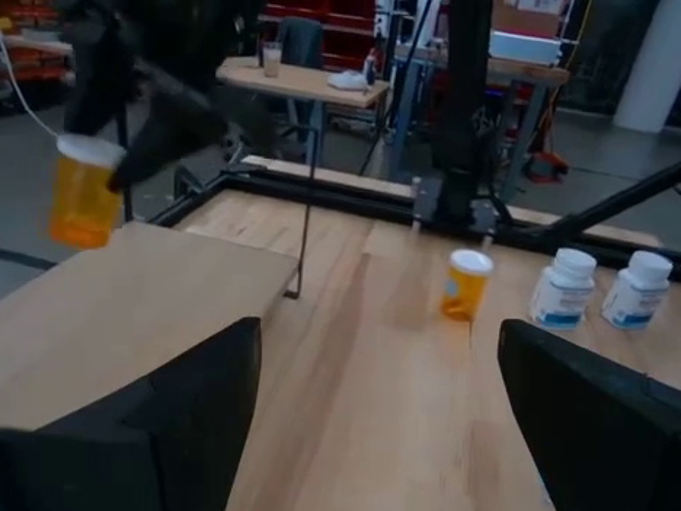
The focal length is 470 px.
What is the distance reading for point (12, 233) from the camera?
219.0 centimetres

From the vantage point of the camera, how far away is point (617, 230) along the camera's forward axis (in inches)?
30.40

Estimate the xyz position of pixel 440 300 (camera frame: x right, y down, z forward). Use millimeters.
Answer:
(115, 52, 541)

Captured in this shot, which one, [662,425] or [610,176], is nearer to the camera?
[662,425]

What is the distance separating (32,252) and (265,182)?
1800 millimetres

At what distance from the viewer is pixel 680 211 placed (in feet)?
10.694

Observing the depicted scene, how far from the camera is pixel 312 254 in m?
0.605

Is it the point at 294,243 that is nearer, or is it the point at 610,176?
the point at 294,243

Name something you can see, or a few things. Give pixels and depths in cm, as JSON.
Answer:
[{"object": "carried orange bottle", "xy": [83, 192], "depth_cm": 30.2}]

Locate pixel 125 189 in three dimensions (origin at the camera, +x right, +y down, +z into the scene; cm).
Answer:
(-14.2, -4.3, 31.5)

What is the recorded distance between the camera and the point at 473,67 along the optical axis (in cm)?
57.9

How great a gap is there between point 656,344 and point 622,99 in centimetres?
526.9

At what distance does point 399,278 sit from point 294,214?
21.3 cm

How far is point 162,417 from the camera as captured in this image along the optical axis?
62 millimetres

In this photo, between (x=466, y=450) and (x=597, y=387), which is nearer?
(x=597, y=387)

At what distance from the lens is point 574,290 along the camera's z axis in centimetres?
49.0

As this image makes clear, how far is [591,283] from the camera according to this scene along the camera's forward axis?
1.624 feet

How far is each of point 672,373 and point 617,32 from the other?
5382mm
